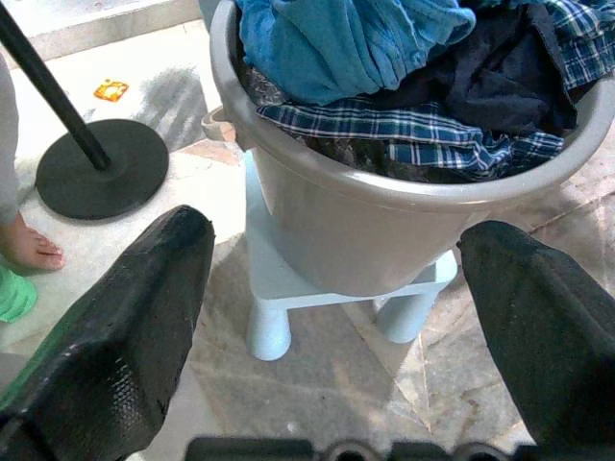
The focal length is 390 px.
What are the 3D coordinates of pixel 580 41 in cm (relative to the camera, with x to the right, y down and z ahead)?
(20.5, -13.8, 29.5)

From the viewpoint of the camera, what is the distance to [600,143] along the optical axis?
273mm

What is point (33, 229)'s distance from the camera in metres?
0.827

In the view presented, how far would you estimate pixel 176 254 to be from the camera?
0.255ft

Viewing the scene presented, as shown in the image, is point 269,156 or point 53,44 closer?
point 269,156

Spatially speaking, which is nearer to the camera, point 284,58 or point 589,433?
point 589,433

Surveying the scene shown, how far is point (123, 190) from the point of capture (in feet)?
2.941

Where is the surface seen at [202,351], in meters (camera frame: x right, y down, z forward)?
(-0.204, 0.243, 0.752)

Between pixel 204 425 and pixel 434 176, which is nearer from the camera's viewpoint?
pixel 434 176

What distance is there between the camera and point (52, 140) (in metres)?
0.987

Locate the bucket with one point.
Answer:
(383, 230)

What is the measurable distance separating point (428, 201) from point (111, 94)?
1073 mm

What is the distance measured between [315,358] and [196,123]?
2.182ft

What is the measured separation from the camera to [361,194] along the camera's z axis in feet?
0.791

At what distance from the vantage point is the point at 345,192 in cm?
24.3

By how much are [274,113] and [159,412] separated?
0.209 m

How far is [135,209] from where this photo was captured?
2.921 feet

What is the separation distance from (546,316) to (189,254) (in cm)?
7.1
